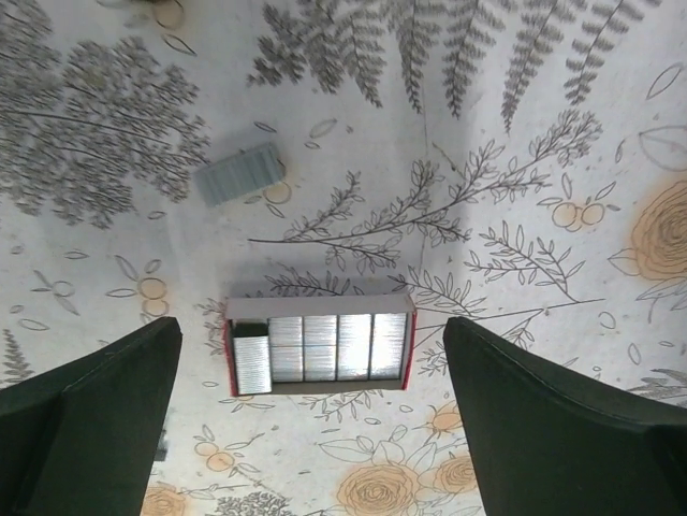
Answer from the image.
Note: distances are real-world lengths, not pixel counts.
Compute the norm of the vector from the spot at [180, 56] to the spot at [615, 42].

~131 millimeters

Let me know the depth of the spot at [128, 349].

The spot at [128, 349] sits about 107 millimeters away.

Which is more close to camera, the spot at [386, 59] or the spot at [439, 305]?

Closer: the spot at [386, 59]

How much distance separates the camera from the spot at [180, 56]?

132 millimeters from the camera.

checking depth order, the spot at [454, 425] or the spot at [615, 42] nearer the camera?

The spot at [615, 42] is closest.

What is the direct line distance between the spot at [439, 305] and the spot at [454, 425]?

Approximately 65 millimeters.

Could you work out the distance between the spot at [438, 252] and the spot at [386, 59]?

About 68 millimeters.

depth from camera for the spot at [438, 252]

Depth: 169 millimeters.

